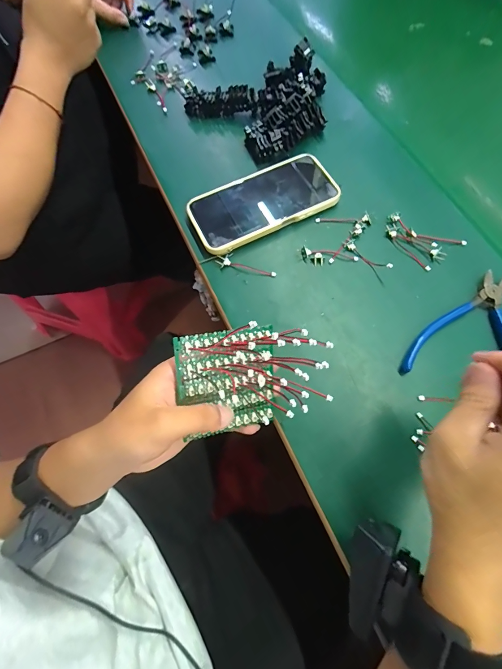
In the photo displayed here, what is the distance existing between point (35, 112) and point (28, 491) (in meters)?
0.421

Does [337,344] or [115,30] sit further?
[115,30]

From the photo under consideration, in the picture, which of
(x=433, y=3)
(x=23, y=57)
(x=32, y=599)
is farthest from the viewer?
(x=433, y=3)

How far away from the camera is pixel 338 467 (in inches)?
11.75

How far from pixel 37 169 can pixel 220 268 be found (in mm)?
277

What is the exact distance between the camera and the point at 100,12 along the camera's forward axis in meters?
0.505

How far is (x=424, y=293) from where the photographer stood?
1.151 feet

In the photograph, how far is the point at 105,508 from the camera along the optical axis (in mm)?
382

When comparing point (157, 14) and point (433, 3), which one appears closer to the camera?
point (157, 14)

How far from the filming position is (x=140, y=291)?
3.552 feet

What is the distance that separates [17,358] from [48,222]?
791mm

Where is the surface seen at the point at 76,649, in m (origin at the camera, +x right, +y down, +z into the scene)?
(-0.132, 0.238, 0.250)

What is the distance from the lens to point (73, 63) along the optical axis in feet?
1.443

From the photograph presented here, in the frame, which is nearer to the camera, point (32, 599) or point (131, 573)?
point (32, 599)

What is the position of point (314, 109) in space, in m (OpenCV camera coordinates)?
(0.079, -0.280, 0.412)

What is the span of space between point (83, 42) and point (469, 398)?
1.915ft

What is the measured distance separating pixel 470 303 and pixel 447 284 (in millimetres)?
31

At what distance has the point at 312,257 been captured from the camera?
0.368 metres

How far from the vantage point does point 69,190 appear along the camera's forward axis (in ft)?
1.695

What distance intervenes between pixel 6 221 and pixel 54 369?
871 millimetres

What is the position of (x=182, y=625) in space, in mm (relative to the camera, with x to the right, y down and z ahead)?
(-71, 304, 346)

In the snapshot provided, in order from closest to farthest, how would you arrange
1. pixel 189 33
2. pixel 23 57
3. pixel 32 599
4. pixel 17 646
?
pixel 17 646, pixel 32 599, pixel 23 57, pixel 189 33

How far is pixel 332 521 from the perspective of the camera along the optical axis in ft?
0.913
